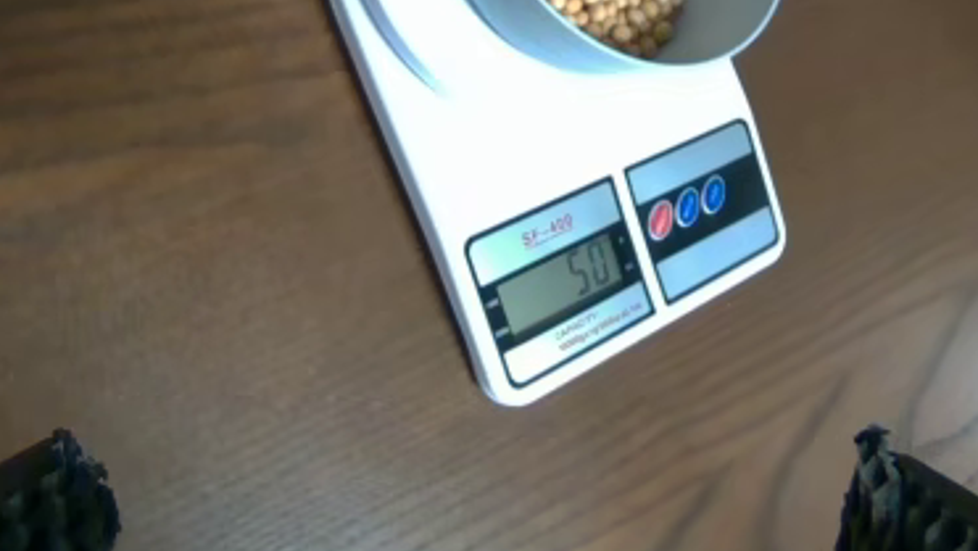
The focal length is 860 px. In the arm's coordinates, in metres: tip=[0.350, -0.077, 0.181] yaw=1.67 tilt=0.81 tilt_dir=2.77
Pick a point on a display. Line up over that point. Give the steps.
Display: pixel (578, 272)
Going straight down, the gripper lands at: (207, 440)
Offset right in the image ≈ 0.123 m
Offset up in the image ≈ 0.059 m
Image right, in the arm's axes = (cos(yaw), sin(yaw)) = (cos(1.67), sin(1.67)) = (-0.099, 0.995)
Image up, in the arm's axes = (-sin(yaw), cos(yaw)) = (-0.995, -0.099)
Move = offset right · image right + offset up · image up = 0.123 · (-0.099, 0.995) + 0.059 · (-0.995, -0.099) = (-0.071, 0.117) m
Target = tip + move = (0.350, -0.077) + (-0.071, 0.117) = (0.279, 0.040) m
Distance to move = √((-0.071)² + 0.117²) = 0.137 m
Lined up already (within 0.02 m)? 0.137 ≥ 0.02, so no
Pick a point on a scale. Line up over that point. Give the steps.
Scale: pixel (586, 177)
Going straight down, the gripper lands at: (207, 440)
Offset right in the image ≈ 0.124 m
Offset up in the image ≈ 0.093 m
Image right, in the arm's axes = (cos(yaw), sin(yaw)) = (cos(1.67), sin(1.67)) = (-0.099, 0.995)
Image up, in the arm's axes = (-sin(yaw), cos(yaw)) = (-0.995, -0.099)
Move = offset right · image right + offset up · image up = 0.124 · (-0.099, 0.995) + 0.093 · (-0.995, -0.099) = (-0.105, 0.114) m
Target = tip + move = (0.350, -0.077) + (-0.105, 0.114) = (0.245, 0.037) m
Distance to move = √((-0.105)² + 0.114²) = 0.155 m
Lined up already (within 0.02 m)? 0.155 ≥ 0.02, so no
